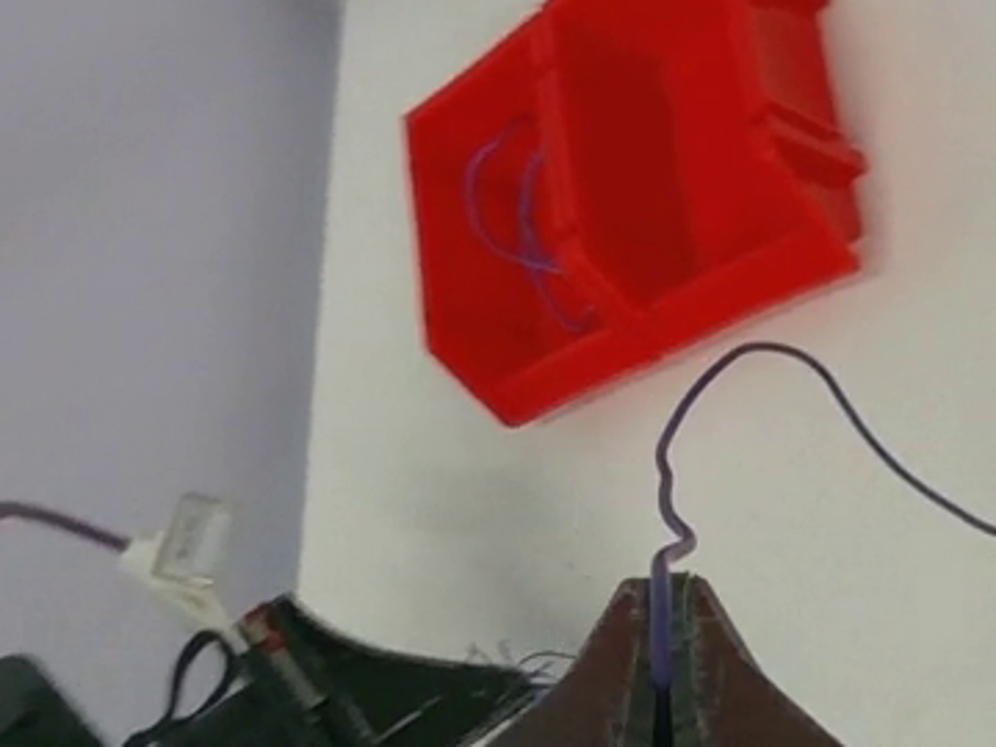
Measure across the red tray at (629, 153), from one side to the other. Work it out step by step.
Actual size ≈ 18.1 cm
Opposite edges: (551, 1), (705, 335)
Size in the image = √((705 − 551)² + (335 − 1)²) = 368 px
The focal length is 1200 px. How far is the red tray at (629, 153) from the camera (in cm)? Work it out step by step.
Distance = focal length × actual size / size in the image = 1200 × 18.1 / 368 = 59.0 cm
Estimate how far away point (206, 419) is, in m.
0.863
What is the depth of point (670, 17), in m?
0.600
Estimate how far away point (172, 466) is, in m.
0.847
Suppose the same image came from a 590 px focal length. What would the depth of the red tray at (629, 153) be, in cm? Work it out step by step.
Distance = focal length × actual size / size in the image = 590 × 18.1 / 368 = 29.0 cm
